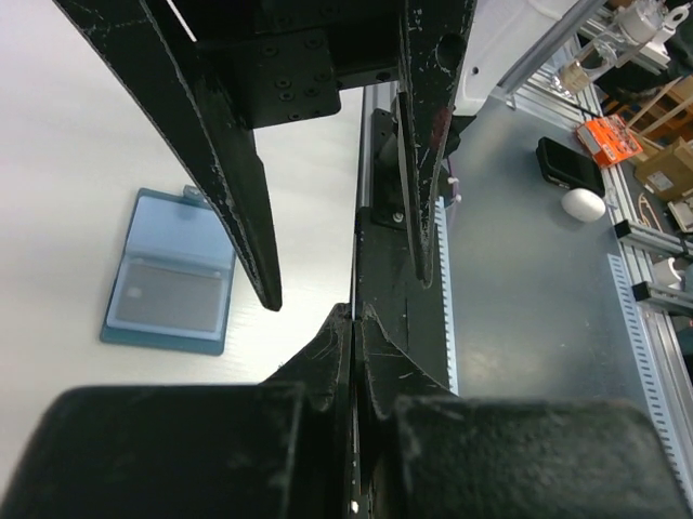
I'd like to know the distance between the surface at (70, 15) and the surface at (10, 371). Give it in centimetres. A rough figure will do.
The distance is about 33 centimetres.
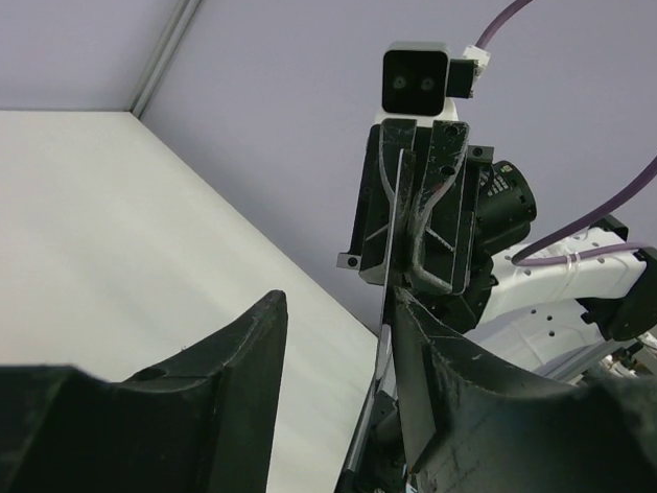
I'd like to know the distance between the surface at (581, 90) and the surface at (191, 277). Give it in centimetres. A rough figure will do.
The distance is about 70 centimetres.
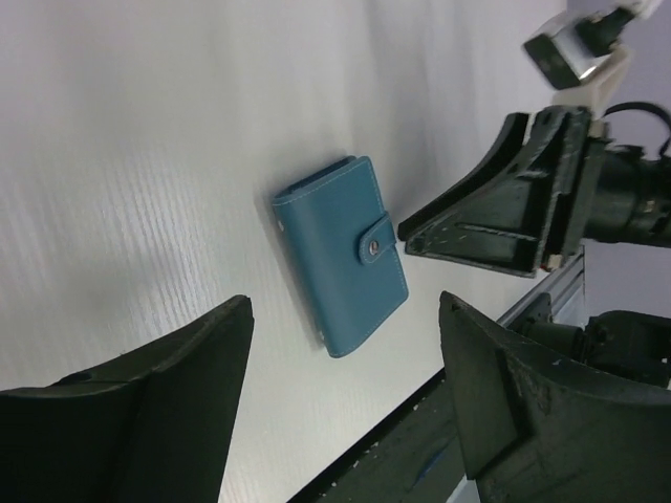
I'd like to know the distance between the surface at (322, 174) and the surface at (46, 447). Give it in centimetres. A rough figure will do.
The distance is about 21 centimetres.
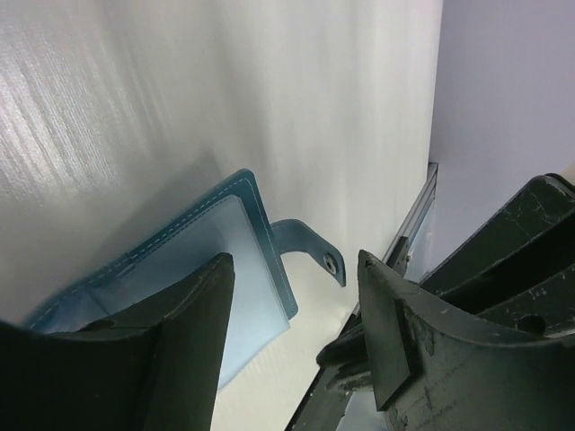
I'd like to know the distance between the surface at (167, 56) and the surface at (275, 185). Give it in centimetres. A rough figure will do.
The distance is about 10 centimetres.
